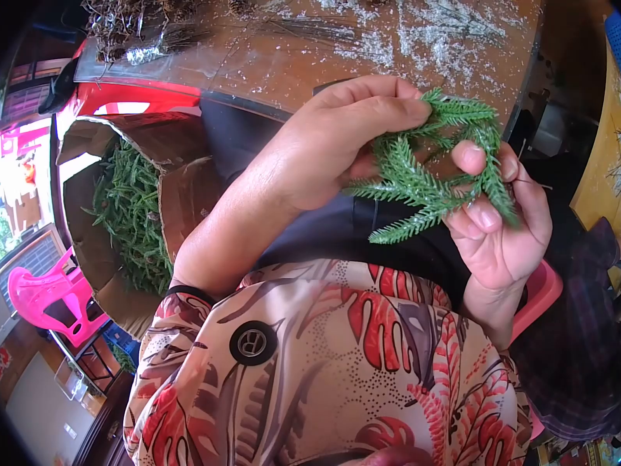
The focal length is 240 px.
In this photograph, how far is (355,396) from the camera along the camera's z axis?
149 mm

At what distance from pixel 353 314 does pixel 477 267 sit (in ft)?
0.361

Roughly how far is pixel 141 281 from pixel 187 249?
28.89 inches

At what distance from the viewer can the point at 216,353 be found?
161 millimetres

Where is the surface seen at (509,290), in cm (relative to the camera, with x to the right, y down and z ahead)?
(17.2, 4.9, 15.0)

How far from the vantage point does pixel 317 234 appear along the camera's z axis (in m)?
0.298

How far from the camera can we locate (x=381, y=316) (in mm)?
192

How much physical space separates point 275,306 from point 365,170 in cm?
12.9

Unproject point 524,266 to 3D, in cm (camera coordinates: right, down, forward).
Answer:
(14.9, 2.2, 11.6)

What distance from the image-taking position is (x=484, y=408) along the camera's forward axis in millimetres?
126

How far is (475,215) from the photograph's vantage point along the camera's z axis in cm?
11.2

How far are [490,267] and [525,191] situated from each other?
0.245 ft

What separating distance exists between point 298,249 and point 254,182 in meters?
0.169

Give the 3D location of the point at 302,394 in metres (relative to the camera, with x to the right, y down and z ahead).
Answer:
(-0.007, 0.114, 0.142)

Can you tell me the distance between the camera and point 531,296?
0.334 meters

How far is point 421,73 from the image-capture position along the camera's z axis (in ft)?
0.577

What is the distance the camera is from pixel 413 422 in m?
0.129

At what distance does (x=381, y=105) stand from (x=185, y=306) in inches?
9.37
